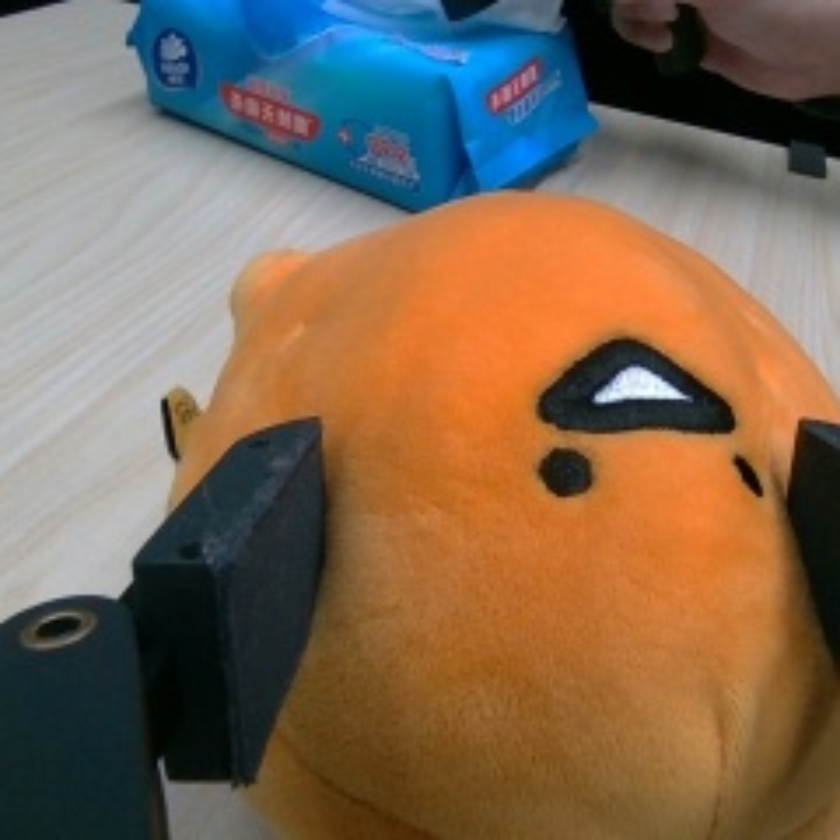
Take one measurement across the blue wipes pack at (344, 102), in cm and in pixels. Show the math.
Actual size ≈ 22.3 cm
Edge pixels: (147, 81), (588, 130)
Size in the image = sqrt((588 - 147)^2 + (130 - 81)^2) = 444 px
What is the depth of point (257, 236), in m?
0.313
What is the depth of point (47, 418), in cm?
22.2
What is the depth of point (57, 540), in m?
0.190
